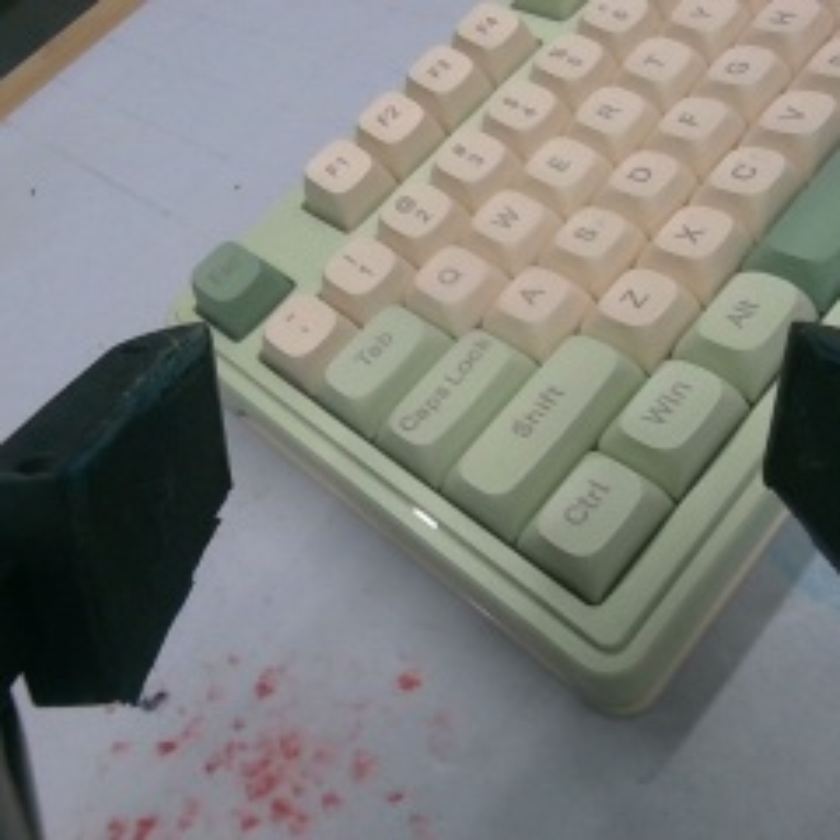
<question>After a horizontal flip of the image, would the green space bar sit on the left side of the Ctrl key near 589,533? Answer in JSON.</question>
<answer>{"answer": "yes"}</answer>
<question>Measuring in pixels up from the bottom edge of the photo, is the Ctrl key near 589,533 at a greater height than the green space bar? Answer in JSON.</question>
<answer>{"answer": "no"}</answer>
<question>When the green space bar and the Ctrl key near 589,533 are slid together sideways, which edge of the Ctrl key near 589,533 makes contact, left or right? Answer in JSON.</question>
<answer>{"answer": "right"}</answer>
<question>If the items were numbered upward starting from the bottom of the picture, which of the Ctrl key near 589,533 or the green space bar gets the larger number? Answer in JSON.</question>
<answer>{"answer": "the green space bar"}</answer>
